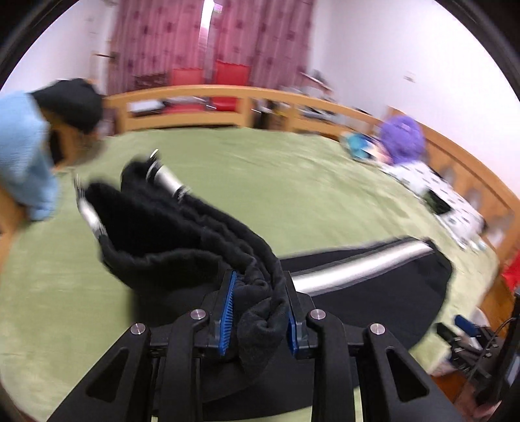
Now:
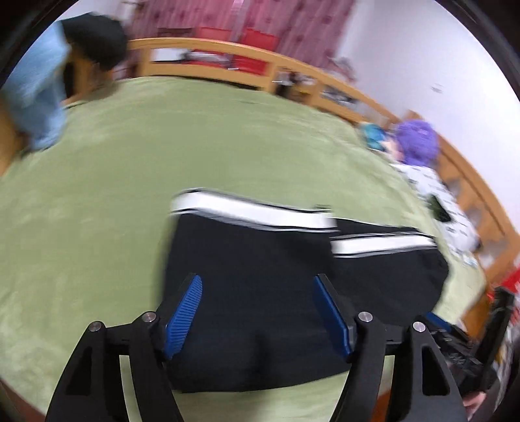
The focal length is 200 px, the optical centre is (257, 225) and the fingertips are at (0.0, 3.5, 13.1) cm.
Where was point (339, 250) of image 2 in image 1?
[320, 284]
